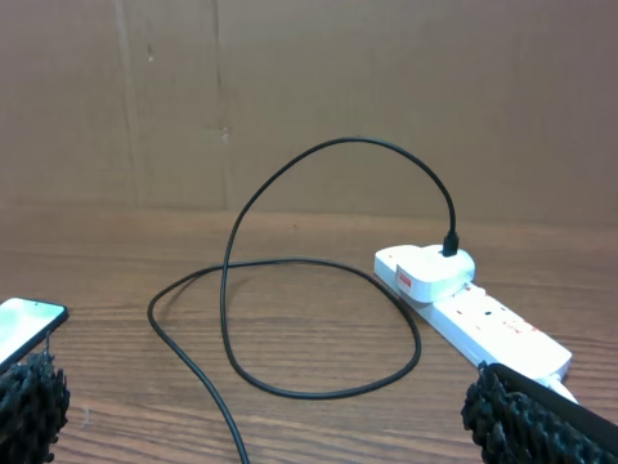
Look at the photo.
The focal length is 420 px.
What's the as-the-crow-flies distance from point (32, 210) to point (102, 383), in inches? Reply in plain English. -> The segment joining point (32, 210) and point (102, 383) has a length of 17.4 in.
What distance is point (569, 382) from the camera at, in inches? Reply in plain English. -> The range from the camera to point (569, 382) is 13.6 in.
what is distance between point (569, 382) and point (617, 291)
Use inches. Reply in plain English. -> Going straight from point (569, 382) to point (617, 291) covers 6.9 in.
